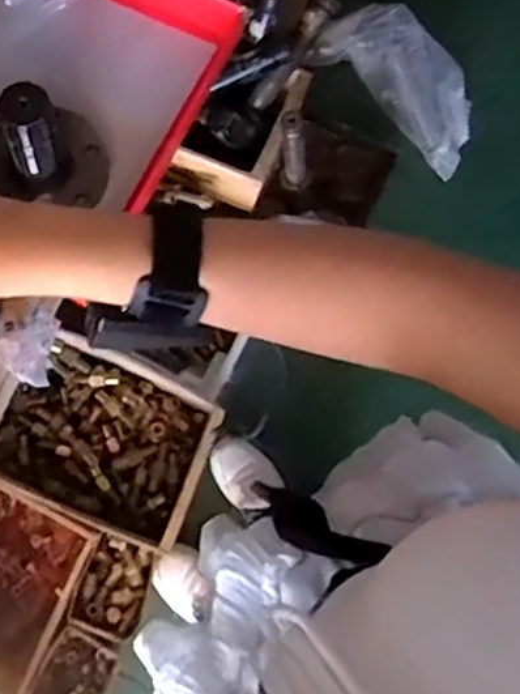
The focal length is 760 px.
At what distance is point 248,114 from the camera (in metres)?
1.305

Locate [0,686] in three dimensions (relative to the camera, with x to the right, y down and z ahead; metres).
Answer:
(-0.383, 0.486, 1.177)

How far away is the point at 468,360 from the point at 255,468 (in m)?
1.020

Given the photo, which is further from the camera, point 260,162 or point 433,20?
point 433,20

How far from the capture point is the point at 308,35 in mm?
1314

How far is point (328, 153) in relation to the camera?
148.0cm

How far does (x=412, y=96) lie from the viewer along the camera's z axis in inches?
60.55

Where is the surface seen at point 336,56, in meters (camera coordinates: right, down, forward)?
(0.165, -0.618, 1.572)

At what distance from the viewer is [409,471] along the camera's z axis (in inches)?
20.71

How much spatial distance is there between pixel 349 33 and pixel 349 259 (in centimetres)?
132.8

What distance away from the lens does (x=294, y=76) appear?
1.371m

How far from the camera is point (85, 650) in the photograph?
1249 mm

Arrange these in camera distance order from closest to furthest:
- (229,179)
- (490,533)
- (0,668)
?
1. (490,533)
2. (0,668)
3. (229,179)

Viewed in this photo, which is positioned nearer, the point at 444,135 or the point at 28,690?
the point at 28,690

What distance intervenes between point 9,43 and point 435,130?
1.026 meters

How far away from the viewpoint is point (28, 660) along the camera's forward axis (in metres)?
1.210

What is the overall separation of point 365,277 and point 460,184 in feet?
4.158

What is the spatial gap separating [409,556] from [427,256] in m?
0.138

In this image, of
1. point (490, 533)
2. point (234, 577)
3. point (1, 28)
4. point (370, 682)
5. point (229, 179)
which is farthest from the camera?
point (229, 179)

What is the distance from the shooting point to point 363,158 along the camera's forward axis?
57.66 inches

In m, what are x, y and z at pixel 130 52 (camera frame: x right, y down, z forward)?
(-0.135, -0.310, 0.756)

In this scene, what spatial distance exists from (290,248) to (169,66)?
1.536ft

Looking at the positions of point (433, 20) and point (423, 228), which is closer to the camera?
point (423, 228)
